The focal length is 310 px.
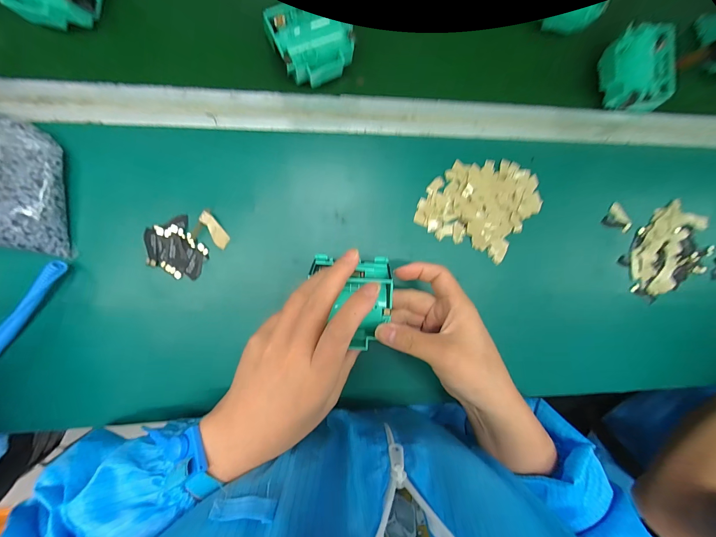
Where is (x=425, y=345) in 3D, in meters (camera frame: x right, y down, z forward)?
(0.055, 0.063, 0.254)

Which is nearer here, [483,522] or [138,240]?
[483,522]

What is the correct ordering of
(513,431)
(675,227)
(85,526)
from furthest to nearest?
(675,227), (513,431), (85,526)

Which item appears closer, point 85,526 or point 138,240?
point 85,526

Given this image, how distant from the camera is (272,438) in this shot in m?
0.215

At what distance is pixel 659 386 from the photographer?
1.385ft

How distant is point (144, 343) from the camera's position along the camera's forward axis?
12.41 inches

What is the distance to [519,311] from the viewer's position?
0.572m

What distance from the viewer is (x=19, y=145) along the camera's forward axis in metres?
0.276

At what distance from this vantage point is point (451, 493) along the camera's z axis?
219 mm

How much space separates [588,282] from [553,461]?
0.255m

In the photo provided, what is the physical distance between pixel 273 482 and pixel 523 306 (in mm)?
506

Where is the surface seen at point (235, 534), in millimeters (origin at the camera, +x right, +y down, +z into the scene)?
(-73, 159, 184)

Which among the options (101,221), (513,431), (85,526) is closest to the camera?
(85,526)

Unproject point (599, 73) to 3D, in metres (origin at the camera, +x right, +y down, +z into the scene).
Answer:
(0.273, -0.220, 0.349)

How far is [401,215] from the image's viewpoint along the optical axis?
33.7cm

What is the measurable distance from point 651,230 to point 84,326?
2.071 ft

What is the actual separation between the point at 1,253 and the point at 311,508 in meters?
0.377

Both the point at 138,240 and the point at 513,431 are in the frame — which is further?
the point at 138,240

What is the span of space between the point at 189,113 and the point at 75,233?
162mm

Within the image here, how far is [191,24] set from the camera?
489 mm

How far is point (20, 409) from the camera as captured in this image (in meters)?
0.305

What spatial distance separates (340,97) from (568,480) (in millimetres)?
414
